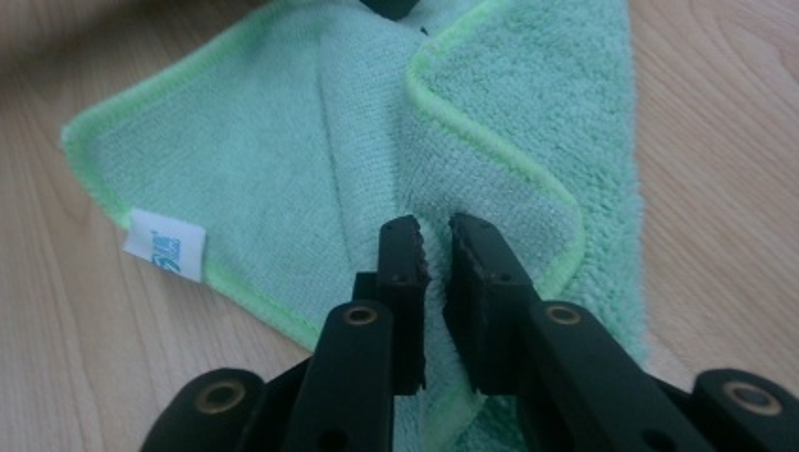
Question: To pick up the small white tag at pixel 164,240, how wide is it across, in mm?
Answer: 15

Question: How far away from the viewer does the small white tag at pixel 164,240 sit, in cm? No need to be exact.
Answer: 12

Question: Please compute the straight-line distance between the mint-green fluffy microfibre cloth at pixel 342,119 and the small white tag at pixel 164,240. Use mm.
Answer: 63

